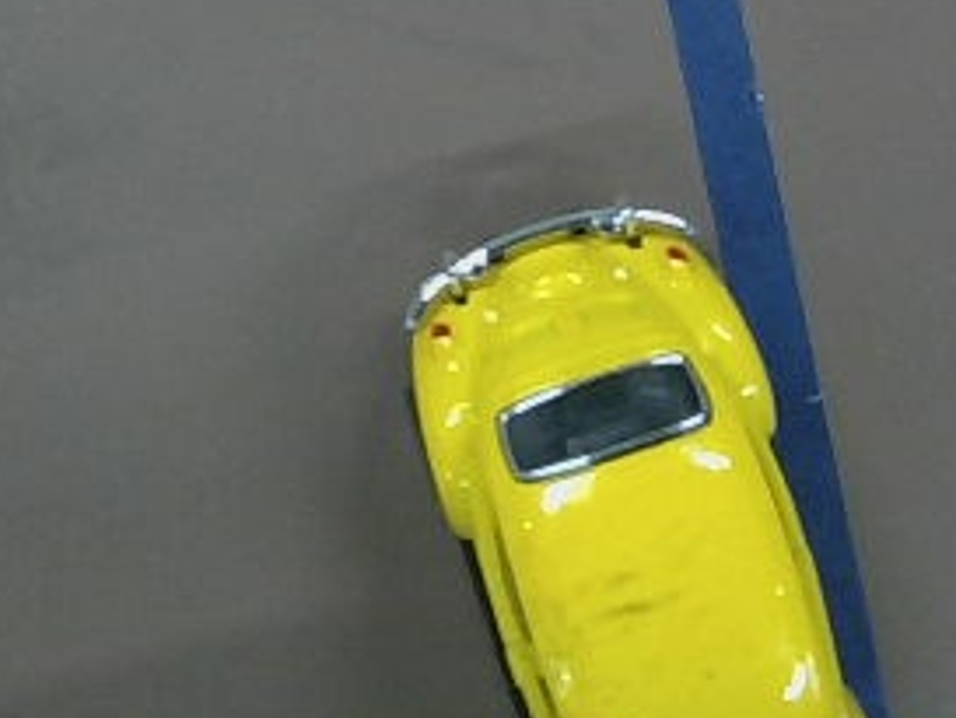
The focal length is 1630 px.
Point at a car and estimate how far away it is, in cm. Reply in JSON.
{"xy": [593, 411], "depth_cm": 20.3}
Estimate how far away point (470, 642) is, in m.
0.241
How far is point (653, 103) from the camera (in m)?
0.230
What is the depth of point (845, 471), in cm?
23.8
